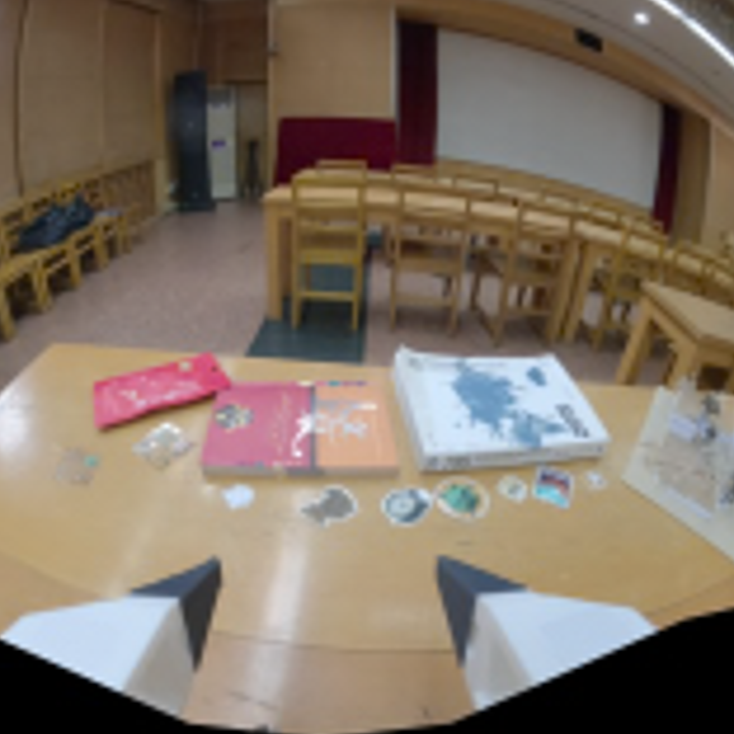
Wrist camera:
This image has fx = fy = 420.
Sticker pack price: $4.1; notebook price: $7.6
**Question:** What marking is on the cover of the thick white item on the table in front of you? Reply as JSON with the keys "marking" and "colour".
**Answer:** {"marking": "irregular splotches", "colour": "blue-grey"}

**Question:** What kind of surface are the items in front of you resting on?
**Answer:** They are resting on a light-brown wooden table with a smooth, shiny top.

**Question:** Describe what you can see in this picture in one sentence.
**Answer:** Two gripper jaws reach over a wooden table holding a red packet, books and a row of small stickers, with rows of wooden desks and chairs and a large white screen in the room beyond.

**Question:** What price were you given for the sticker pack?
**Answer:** $4.1

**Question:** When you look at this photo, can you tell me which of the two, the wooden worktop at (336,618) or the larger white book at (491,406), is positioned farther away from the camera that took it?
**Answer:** the larger white book

